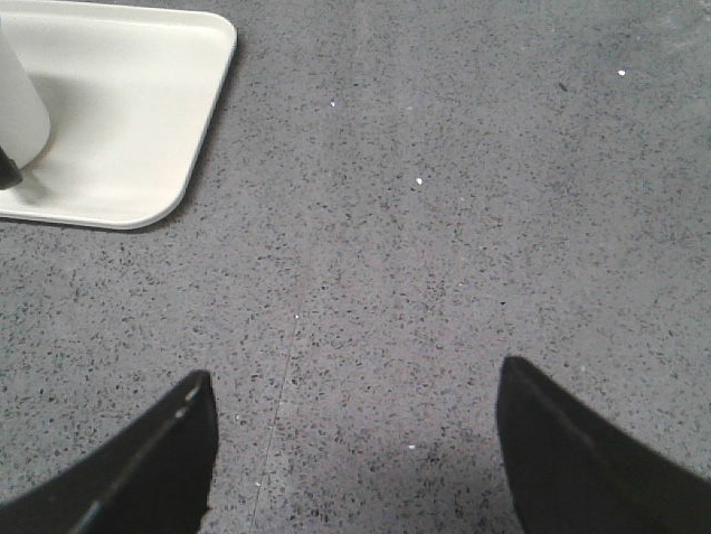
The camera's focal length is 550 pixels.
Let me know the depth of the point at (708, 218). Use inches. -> Roughly 14 inches.
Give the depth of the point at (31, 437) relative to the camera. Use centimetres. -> About 29 centimetres from the camera.
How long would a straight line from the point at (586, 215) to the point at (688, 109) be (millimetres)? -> My estimate is 144 millimetres.
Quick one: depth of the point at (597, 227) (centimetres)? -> 36 centimetres or so.
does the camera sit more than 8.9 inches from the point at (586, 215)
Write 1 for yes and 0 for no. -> 1
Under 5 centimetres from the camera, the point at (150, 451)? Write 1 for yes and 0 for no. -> 0
